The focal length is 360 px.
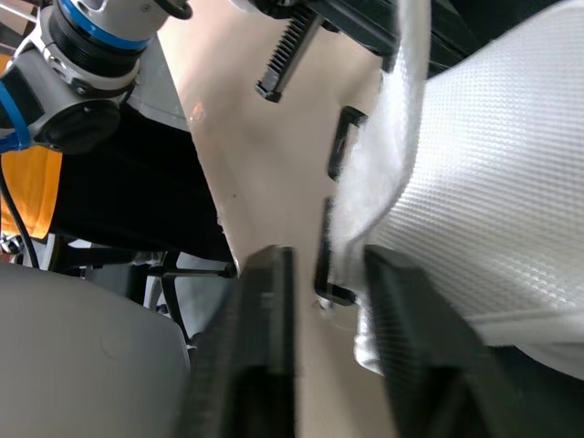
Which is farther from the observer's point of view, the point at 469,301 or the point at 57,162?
the point at 57,162

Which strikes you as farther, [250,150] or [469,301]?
[250,150]

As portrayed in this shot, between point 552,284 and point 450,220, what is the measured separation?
2.6 centimetres

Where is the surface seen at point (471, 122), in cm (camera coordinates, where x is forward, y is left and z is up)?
(9.7, -4.9, 2.7)

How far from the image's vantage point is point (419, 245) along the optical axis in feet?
0.299

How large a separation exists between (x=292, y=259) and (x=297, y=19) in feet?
0.434

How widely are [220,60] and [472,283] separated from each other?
275mm

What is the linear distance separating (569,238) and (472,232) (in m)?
0.019

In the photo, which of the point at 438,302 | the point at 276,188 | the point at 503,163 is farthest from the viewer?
the point at 276,188

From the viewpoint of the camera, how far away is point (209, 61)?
0.305 meters

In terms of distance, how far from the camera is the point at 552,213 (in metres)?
0.078

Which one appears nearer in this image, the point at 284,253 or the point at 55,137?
the point at 284,253

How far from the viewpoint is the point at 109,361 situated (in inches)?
7.60

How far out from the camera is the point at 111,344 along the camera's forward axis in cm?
20.0

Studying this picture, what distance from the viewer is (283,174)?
0.705ft

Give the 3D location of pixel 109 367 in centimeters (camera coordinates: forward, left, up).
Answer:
(19.1, 9.9, -8.0)

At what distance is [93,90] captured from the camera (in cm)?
24.3

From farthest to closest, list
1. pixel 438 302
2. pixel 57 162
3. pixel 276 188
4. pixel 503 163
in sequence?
pixel 57 162, pixel 276 188, pixel 503 163, pixel 438 302

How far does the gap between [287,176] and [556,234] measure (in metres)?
0.150

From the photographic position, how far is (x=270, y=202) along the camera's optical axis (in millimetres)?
218

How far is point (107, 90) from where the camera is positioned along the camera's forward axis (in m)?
0.249

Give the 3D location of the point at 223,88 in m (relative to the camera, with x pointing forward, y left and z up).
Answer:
(0.280, 0.055, 0.103)

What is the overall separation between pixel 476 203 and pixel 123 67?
0.792ft
